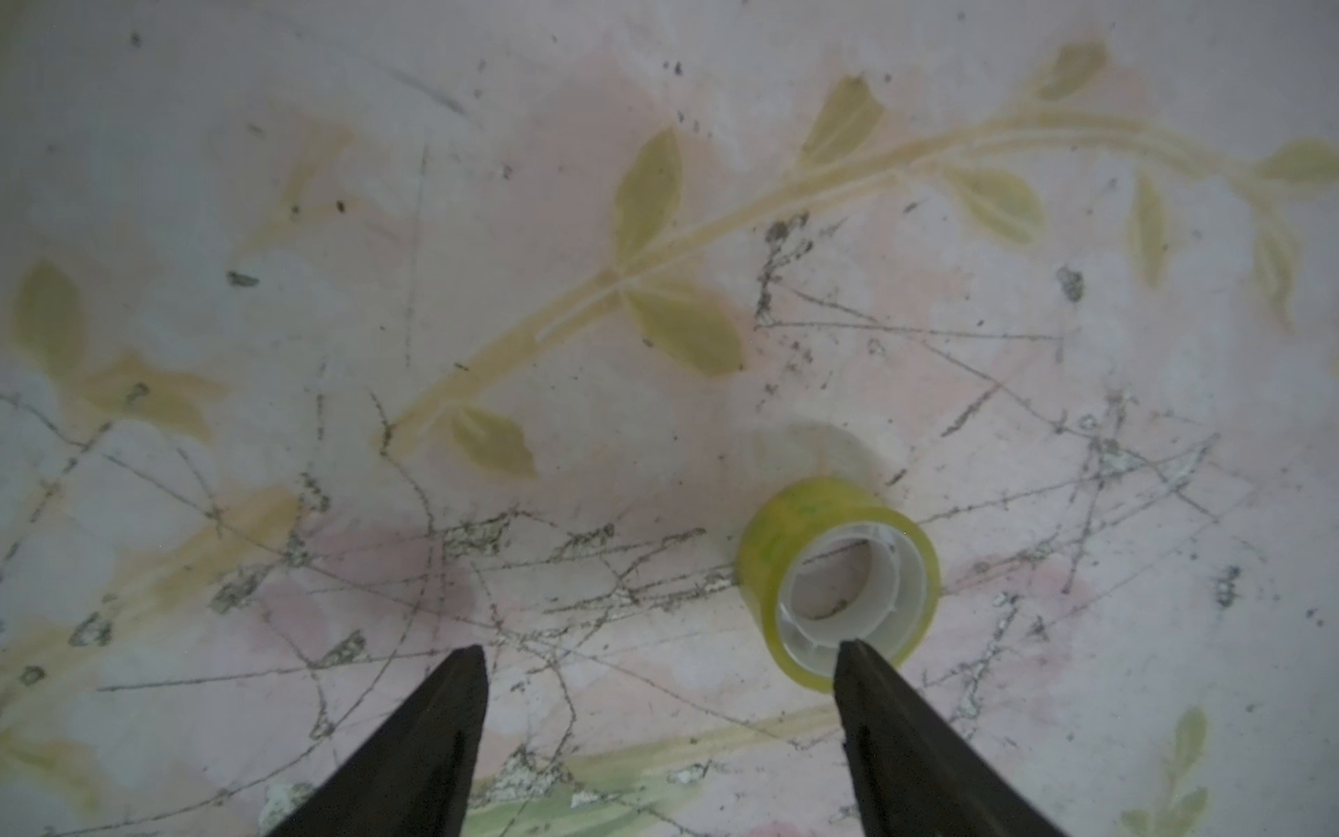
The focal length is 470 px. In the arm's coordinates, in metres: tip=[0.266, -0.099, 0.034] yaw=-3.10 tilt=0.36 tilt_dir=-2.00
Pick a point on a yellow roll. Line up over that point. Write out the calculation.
Yellow roll: at (825, 513)
Spot straight below the gripper: (647, 612)
Offset right in the image ≈ 0.037 m
Offset up in the image ≈ 0.026 m
Image right, in the arm's axes = (cos(yaw), sin(yaw)) = (cos(-3.10), sin(-3.10)) = (-0.999, -0.042)
Image up, in the arm's axes = (-sin(yaw), cos(yaw)) = (0.042, -0.999)
Move = offset right × image right + offset up × image up = 0.037 × (-0.999, -0.042) + 0.026 × (0.042, -0.999) = (-0.036, -0.028) m
Goal = tip + move = (0.266, -0.099) + (-0.036, -0.028) = (0.230, -0.127) m
Distance to move = √((-0.036)² + (-0.028)²) = 0.046 m
Lined up to begin with (within 0.02 m)? 0.046 ≥ 0.02, so no
